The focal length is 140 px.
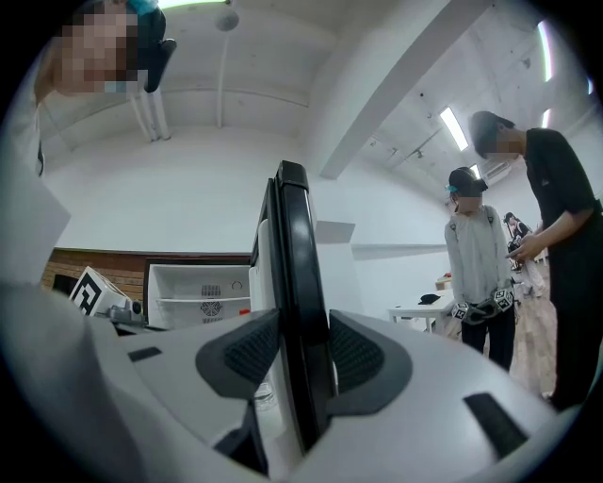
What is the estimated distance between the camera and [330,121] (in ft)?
3.594

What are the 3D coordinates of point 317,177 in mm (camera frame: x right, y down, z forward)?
(119, -624, 1341)

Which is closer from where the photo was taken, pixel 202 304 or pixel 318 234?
pixel 202 304

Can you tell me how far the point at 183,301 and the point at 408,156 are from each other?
11.746 ft

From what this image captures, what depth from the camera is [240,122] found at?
1479mm

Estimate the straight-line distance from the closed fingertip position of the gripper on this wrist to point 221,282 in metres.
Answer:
0.658

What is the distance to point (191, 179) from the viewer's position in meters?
1.076

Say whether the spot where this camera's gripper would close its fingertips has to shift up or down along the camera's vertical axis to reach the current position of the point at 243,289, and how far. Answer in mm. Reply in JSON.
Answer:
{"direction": "down", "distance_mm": 184}

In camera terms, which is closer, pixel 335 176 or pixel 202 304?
pixel 202 304

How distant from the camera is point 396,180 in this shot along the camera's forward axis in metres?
2.551

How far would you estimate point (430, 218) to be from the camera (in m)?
2.699

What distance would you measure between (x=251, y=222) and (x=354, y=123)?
1.147 m

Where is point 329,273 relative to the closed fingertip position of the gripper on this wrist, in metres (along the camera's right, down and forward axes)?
(0.216, 0.227, 1.095)

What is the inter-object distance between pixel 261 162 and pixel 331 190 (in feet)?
2.742

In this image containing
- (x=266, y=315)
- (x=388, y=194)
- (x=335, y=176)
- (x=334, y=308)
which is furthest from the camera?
(x=388, y=194)

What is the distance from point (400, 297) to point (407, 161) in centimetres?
258.9

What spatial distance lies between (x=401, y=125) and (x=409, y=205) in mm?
1469

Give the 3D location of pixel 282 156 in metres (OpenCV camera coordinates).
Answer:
(-0.280, -1.036, 1.584)

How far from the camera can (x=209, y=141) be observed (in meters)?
1.281

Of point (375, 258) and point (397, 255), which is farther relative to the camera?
point (397, 255)

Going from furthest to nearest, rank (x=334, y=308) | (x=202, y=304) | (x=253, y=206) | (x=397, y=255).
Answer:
1. (x=397, y=255)
2. (x=253, y=206)
3. (x=334, y=308)
4. (x=202, y=304)

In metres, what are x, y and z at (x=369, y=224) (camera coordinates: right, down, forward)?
(0.842, -0.217, 1.753)

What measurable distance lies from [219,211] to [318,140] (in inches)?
47.61

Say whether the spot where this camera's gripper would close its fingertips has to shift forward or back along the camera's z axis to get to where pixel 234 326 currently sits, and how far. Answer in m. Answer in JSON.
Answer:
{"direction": "back", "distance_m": 0.039}

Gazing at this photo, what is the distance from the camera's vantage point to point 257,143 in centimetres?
152.4

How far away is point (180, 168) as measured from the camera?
41.72 inches

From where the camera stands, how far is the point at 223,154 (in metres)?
1.295
